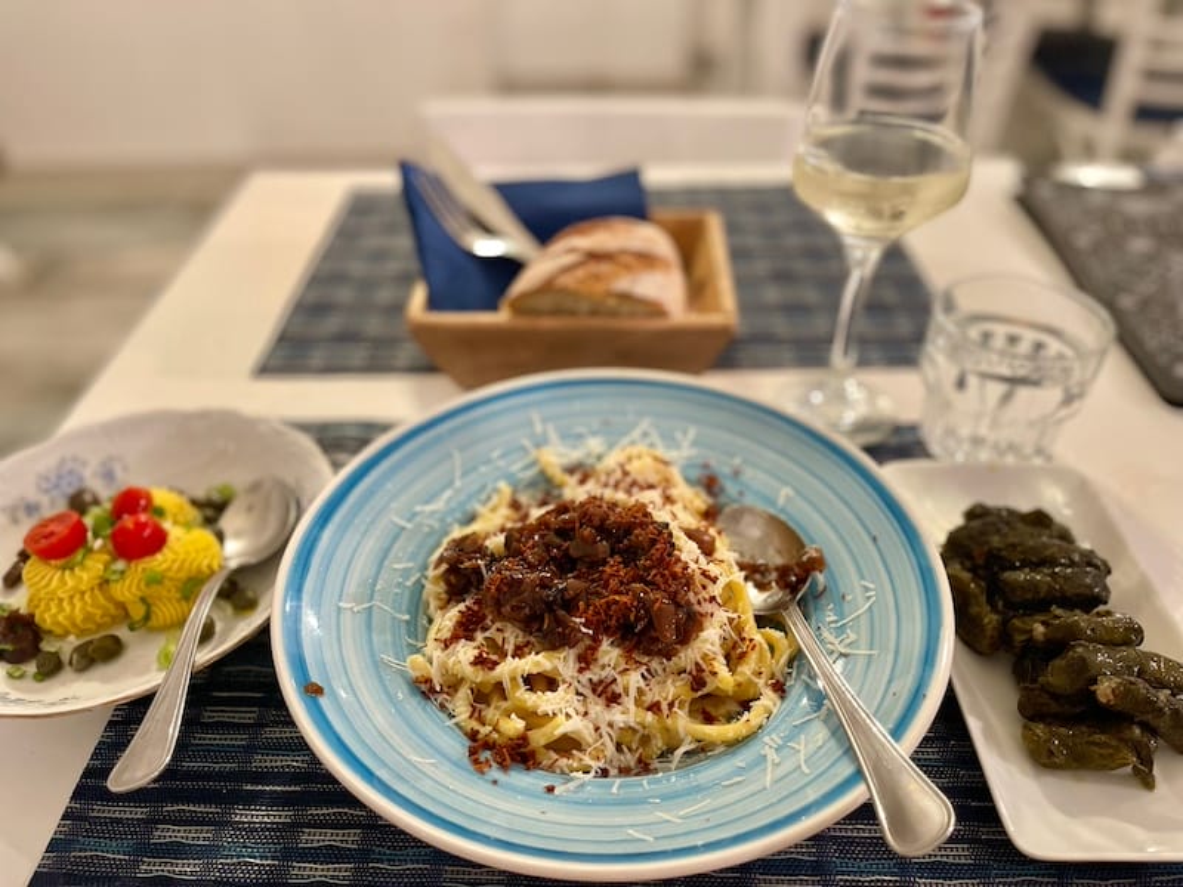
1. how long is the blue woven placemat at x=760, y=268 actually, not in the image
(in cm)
41.1
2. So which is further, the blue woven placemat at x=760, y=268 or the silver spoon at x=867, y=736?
blue woven placemat
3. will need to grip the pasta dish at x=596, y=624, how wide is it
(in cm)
15.5
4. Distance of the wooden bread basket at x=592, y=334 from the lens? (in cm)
64.8
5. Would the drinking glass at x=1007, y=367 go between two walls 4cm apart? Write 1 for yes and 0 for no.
0
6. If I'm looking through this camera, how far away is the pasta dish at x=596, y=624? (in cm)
49.2
